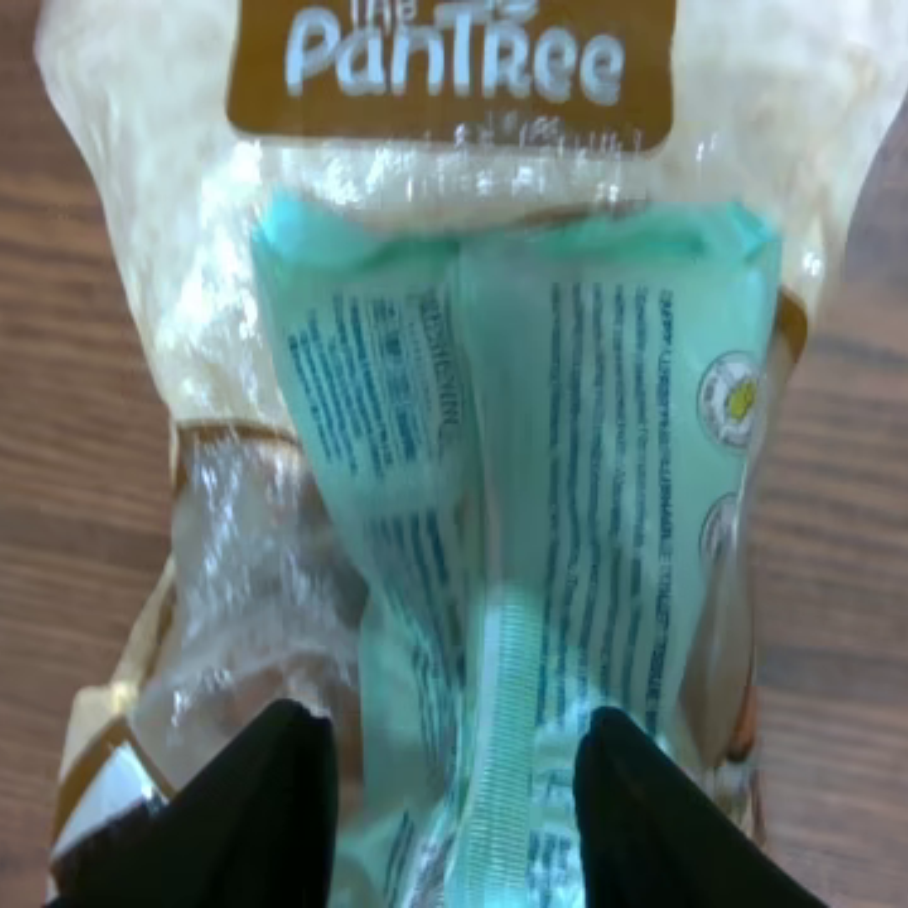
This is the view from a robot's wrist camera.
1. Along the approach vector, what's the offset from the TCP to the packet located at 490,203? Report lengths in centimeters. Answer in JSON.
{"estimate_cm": 7.0}
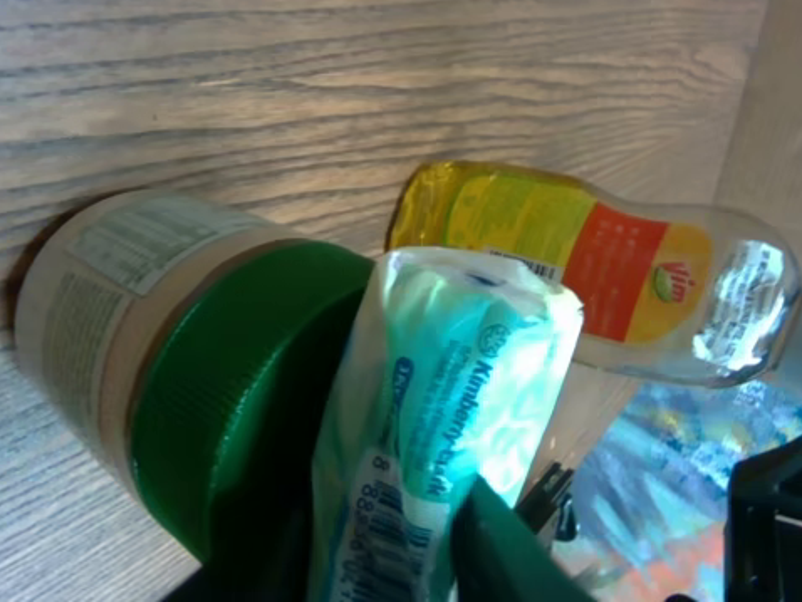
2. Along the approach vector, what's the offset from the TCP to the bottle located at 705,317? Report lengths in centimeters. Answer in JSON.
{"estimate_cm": 6.9}
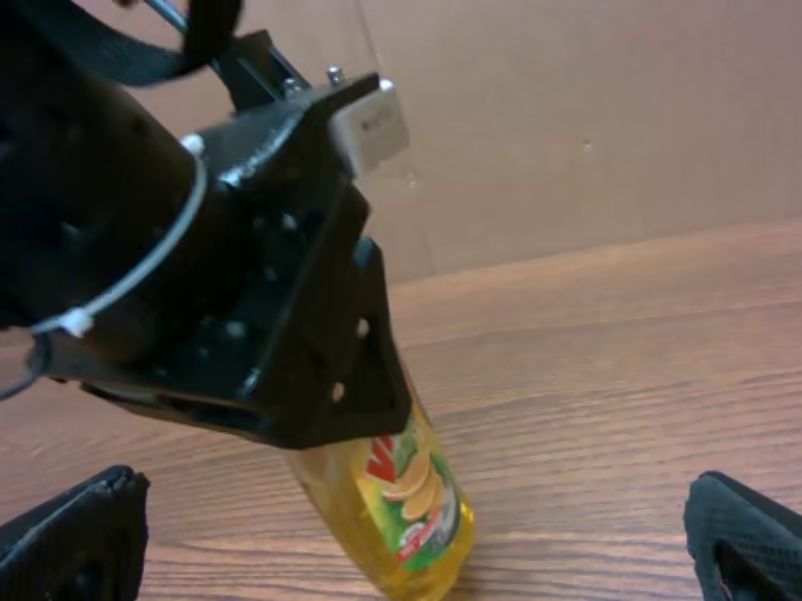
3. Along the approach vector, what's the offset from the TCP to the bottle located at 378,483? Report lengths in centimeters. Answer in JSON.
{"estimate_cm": 8.1}
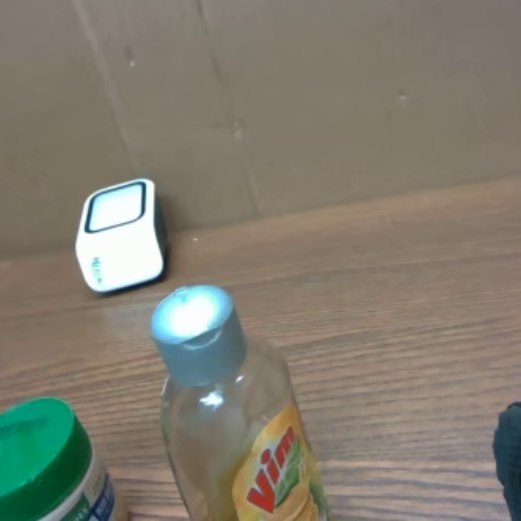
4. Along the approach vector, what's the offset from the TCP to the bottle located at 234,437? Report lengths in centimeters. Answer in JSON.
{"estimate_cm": 6.7}
